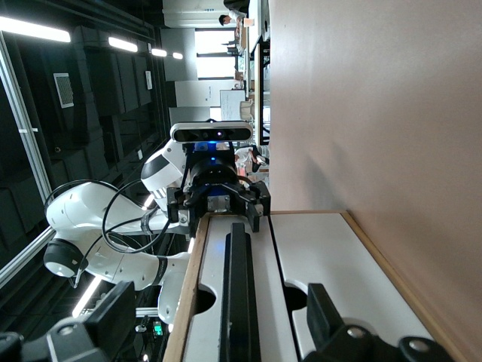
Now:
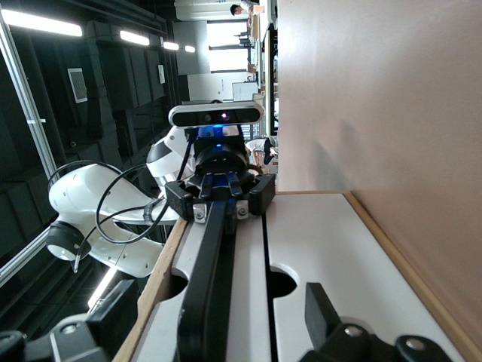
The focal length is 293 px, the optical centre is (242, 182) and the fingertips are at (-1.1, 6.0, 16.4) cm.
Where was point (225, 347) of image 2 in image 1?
[260, 353]
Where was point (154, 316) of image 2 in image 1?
[192, 327]
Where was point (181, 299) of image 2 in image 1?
[214, 312]
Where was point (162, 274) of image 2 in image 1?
[191, 290]
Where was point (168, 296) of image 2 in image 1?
[198, 310]
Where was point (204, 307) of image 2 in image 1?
[247, 320]
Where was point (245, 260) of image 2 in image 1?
[263, 277]
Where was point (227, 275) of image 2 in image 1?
[251, 291]
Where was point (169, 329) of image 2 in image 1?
[208, 338]
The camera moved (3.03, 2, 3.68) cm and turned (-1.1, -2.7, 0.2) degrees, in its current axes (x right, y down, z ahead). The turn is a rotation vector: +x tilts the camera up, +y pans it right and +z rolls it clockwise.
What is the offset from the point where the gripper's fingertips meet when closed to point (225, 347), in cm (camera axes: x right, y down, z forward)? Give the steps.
Match in image 1: (260, 353)
Lens distortion: small
Without the rotation = (260, 353) rotated by (1.1, 2.7, -0.2) degrees = (274, 346)
Shift in x = 274 - 225 = 49 px
Pixels from centre = 274 - 242 = 32 px
Depth = (focal length * move right - pixels from centre * move ahead) / shift = (293 * 3.03 - 32 * 3.68) / 49 = (887.79 - 117.76) / 49 = 770.03 / 49 = 15.7 cm
Right of the camera = (x - centre x) * depth / focal length = (225 - 242) * 15.7 / 293 = -0.9 cm
Down from the camera = (y - centre y) * depth / focal length = (347 - 182) * 15.7 / 293 = 8.8 cm
Offset = (right, down, depth) - fingertips = (-0.9, 8.8, 15.7) - (-1.1, 6.0, 16.4) = (0.2, 2.8, -0.7) cm
Would closing now pinch that exact spot? no
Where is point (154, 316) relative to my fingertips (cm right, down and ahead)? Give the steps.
Match in image 1: (192, 327)
Lens distortion: small
Without the rotation = (192, 327) rotated by (1.1, 2.7, -0.2) degrees = (207, 319)
Shift in x = 207 - 154 = 53 px
Pixels from centre = 207 - 242 = -35 px
Depth = (focal length * move right - pixels from centre * move ahead) / shift = (293 * 3.03 - (-35) * 3.68) / 53 = (887.79 - (-128.8)) / 53 = 1016.59 / 53 = 19.2 cm
Right of the camera = (x - centre x) * depth / focal length = (154 - 242) * 19.2 / 293 = -5.8 cm
Down from the camera = (y - centre y) * depth / focal length = (316 - 182) * 19.2 / 293 = 8.8 cm
Offset = (right, down, depth) - fingertips = (-5.8, 8.8, 19.2) - (-1.1, 6.0, 16.4) = (-4.7, 2.8, 2.8) cm
Would closing now pinch that exact spot? no
